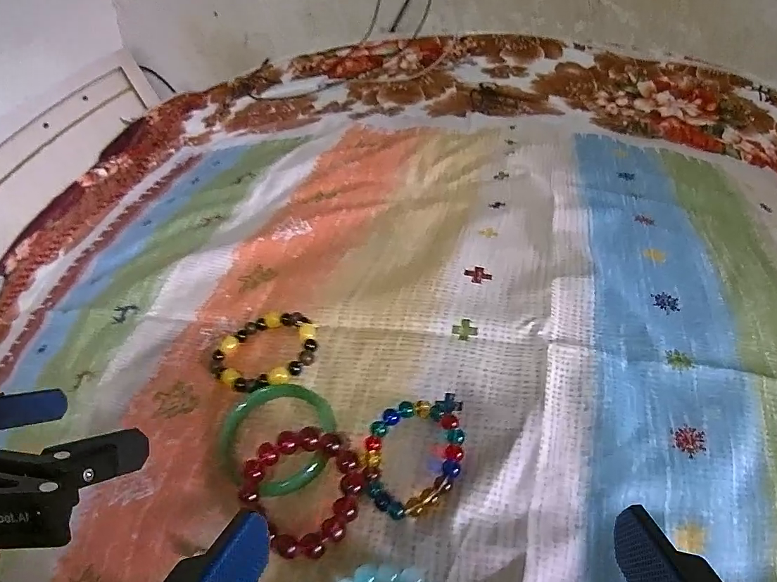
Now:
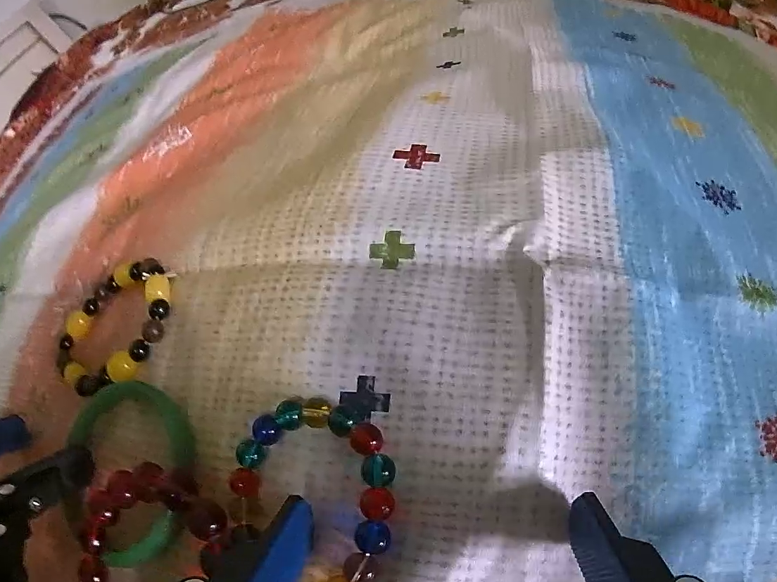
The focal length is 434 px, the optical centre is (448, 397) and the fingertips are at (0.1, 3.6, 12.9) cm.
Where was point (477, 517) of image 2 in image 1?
[506, 463]
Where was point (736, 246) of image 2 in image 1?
[669, 334]
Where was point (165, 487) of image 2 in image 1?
[321, 441]
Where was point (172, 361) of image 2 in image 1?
[319, 378]
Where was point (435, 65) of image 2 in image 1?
[488, 204]
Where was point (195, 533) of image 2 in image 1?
[339, 469]
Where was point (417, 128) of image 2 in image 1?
[478, 254]
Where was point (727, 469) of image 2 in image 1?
[650, 452]
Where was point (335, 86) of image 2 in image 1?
[419, 212]
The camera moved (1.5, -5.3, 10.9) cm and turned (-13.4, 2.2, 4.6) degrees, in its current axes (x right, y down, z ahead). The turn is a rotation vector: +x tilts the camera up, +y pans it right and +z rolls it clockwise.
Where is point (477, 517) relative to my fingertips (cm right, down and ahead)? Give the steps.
Match in image 1: (506, 463)
Lens distortion: small
Without the rotation = (506, 463) rotated by (13.4, -2.2, -4.6) degrees = (490, 357)
Parallax in y = 357 - 517 = -160 px
Pixels from centre = 357 - 397 = -40 px
Depth = (focal length · move down - pixels from centre · move ahead) / parallax = (434 · (-5.3) - (-40) · 10.9) / (-160) = (-2300.2 - (-436)) / (-160) = -1864.2 / (-160) = 11.7 cm
Right of the camera = (x - centre x) · depth / focal length = (477 - 448) · 11.7 / 434 = 0.8 cm
Down from the camera = (y - centre y) · depth / focal length = (517 - 397) · 11.7 / 434 = 3.2 cm
From the fingertips = (right, down, depth) - fingertips = (0.8, 3.2, 11.7) - (0.1, 3.6, 12.9) = (0.7, -0.4, -1.2) cm
Between the fingers? yes
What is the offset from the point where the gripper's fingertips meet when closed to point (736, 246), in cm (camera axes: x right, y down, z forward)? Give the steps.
Match in image 1: (669, 334)
Lens distortion: too large to triangulate
Depth by eye ≈ 14.6 cm
Right of the camera ≈ 12.3 cm
Down from the camera ≈ -6.4 cm
From the fingertips = (right, down, depth) - fingertips = (12.3, -6.4, 14.6) - (0.1, 3.6, 12.9) = (12.2, -10.0, 1.7) cm
Between the fingers? no
